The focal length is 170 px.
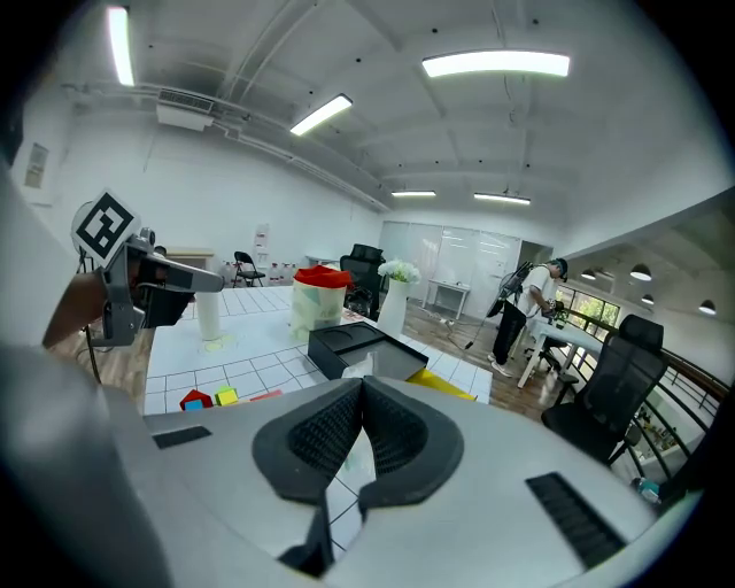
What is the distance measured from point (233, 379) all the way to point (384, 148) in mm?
4792

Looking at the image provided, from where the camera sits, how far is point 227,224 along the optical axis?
271.0 cm

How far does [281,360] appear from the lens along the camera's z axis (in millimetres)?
417

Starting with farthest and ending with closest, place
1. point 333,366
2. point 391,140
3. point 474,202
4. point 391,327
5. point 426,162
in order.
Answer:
point 474,202
point 426,162
point 391,140
point 391,327
point 333,366

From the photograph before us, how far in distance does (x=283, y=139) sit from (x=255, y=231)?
1996mm

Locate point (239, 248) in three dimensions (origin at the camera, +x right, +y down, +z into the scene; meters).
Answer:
(-2.539, -0.851, 2.979)

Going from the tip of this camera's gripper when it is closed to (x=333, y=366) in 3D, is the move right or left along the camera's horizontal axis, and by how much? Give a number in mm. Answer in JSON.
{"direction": "left", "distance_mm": 66}

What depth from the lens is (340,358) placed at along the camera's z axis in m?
0.356

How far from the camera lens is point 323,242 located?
4423 mm

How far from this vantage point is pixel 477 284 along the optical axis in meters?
4.073

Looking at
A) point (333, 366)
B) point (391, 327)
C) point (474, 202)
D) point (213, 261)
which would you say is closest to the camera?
point (333, 366)

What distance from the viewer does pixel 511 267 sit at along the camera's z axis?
3595 millimetres

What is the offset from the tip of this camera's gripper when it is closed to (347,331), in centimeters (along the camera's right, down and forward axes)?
(-4.8, 6.5, 39.1)

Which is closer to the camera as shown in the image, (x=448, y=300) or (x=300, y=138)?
(x=300, y=138)

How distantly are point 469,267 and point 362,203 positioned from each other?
367.7cm

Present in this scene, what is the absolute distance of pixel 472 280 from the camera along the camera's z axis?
13.611ft

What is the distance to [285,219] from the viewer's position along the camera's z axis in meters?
3.565

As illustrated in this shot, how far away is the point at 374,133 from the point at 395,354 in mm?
4296

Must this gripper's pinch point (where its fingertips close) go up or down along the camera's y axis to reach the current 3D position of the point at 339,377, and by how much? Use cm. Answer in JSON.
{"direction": "down", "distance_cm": 13.6}

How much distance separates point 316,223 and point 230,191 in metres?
2.103

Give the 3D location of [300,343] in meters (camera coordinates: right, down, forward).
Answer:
(-0.206, 0.166, 0.511)

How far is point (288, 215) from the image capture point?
3.597m

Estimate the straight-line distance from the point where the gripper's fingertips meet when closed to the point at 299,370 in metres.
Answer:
0.362

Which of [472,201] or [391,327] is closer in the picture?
[391,327]

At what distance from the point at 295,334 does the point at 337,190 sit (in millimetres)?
4849

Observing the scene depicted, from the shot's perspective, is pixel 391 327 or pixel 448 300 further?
pixel 448 300

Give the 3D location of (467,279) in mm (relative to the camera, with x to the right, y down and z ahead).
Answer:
(2704, -303, 4215)
